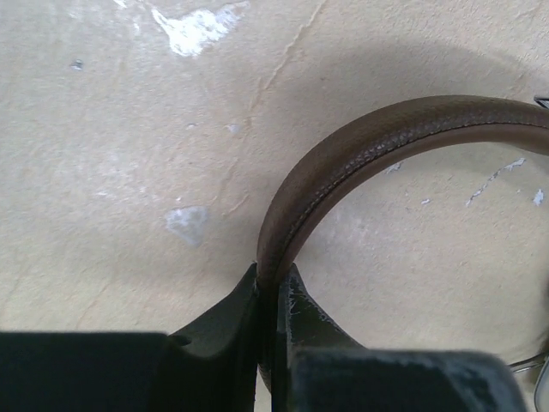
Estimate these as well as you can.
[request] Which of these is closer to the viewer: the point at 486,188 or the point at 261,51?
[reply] the point at 261,51
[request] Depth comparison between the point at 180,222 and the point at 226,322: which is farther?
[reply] the point at 180,222
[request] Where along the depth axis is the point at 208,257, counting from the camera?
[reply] approx. 154 mm
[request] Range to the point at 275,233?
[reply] approx. 115 mm
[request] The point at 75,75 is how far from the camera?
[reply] approx. 127 mm
